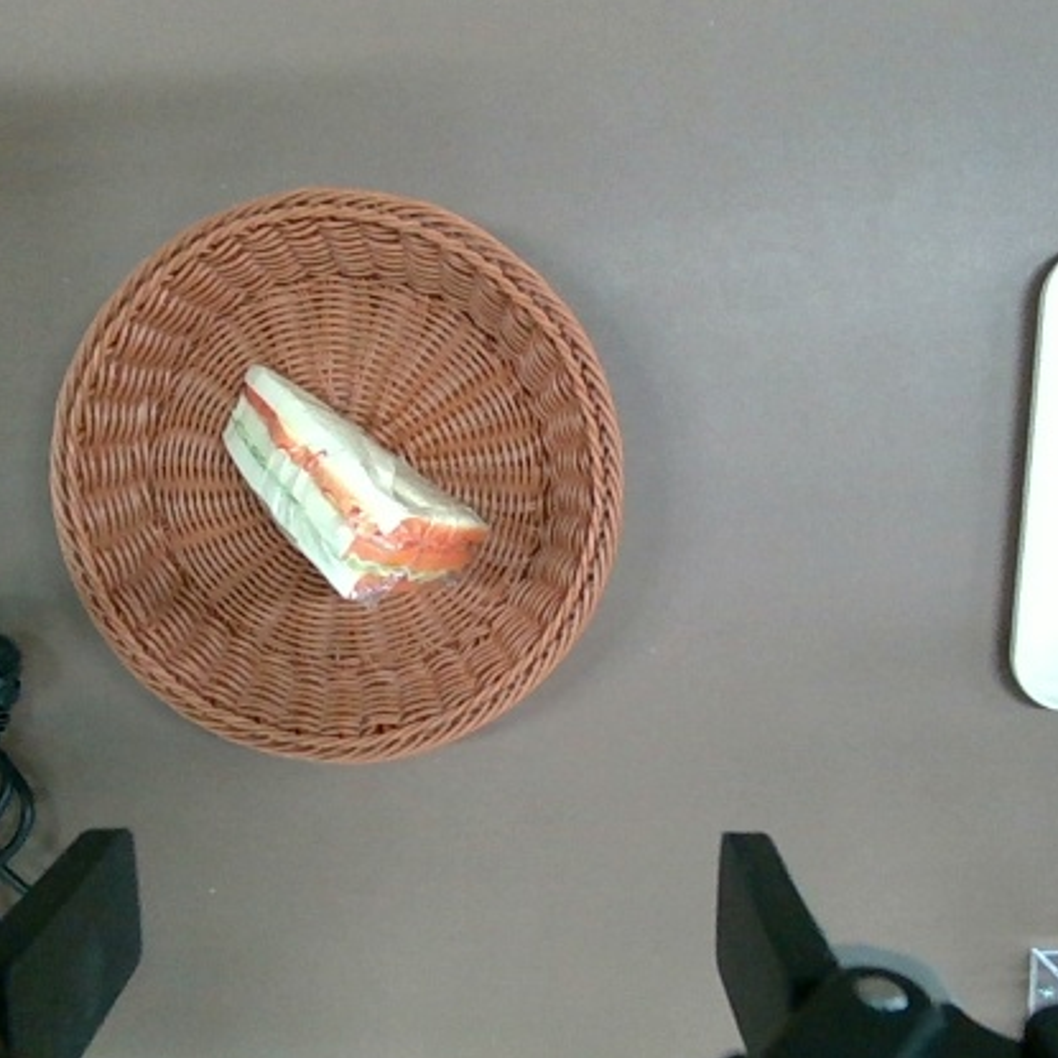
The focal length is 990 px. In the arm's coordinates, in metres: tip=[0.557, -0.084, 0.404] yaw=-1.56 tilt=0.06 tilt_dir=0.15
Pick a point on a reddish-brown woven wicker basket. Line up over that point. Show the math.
Reddish-brown woven wicker basket: at (391, 307)
Spot straight below the gripper: (489, 552)
Error right in the picture ≈ -0.050 m
Error up in the picture ≈ 0.134 m
Picture right, in the arm's axes = (cos(yaw), sin(yaw)) = (cos(-1.56), sin(-1.56)) = (0.011, -1.000)
Picture up, in the arm's axes = (-sin(yaw), cos(yaw)) = (1.000, 0.011)
Move = error right × picture right + error up × picture up = -0.050 × (0.011, -1.000) + 0.134 × (1.000, 0.011) = (0.133, 0.051) m
Target = tip + move = (0.557, -0.084) + (0.133, 0.051) = (0.690, -0.033) m
Length of the move = √(0.133² + 0.051²) = 0.142 m
Already lined up (within 0.02 m)? 0.142 ≥ 0.02, so no
